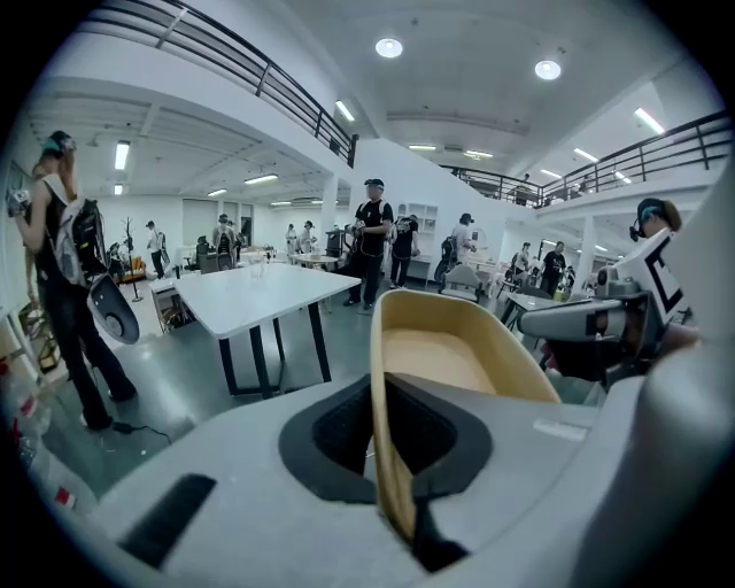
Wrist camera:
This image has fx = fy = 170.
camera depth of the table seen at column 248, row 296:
0.52 m
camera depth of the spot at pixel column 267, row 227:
5.10 m
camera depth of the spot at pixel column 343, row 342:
1.59 m
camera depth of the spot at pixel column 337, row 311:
2.22 m
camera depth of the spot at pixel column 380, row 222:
1.99 m
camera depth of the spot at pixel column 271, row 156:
2.80 m
